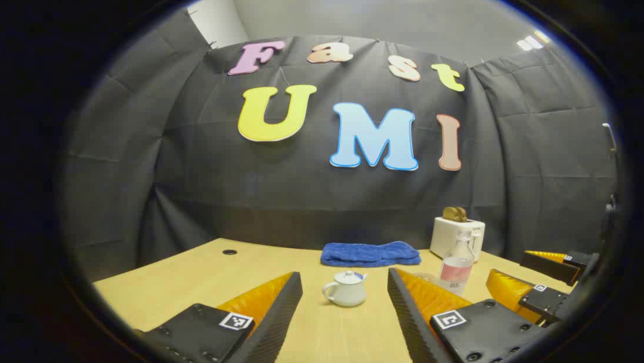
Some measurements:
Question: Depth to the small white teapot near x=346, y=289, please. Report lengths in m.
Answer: Around 0.33 m.

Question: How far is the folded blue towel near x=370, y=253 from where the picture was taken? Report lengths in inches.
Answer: The camera is 25 in from the folded blue towel near x=370, y=253.

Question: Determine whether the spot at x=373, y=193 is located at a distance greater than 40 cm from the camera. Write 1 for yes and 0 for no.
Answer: 1

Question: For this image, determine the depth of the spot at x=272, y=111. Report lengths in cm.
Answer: Approximately 82 cm.

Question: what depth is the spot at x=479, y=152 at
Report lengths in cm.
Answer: About 72 cm.

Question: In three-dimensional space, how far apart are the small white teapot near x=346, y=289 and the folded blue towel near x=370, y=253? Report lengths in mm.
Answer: Looks like 330 mm.

